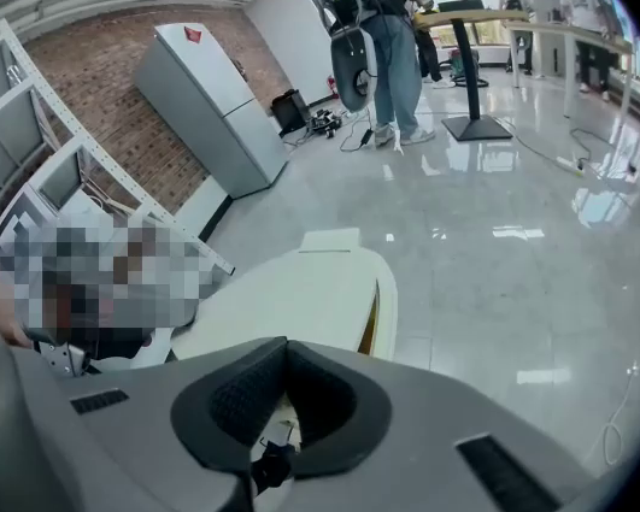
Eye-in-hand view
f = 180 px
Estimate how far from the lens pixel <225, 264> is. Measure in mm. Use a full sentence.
Measured from the camera, pixel <225, 264> is 954 mm away.

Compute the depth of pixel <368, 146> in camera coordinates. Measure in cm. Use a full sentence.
Seen from the camera, pixel <368, 146> lies at a depth of 124 cm.

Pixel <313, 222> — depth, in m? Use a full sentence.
From where the picture was taken, pixel <313, 222> is about 0.97 m away.

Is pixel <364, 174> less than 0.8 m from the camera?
no

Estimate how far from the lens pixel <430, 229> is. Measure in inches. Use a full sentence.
Pixel <430, 229> sits 27 in from the camera.

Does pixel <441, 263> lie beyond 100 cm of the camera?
no

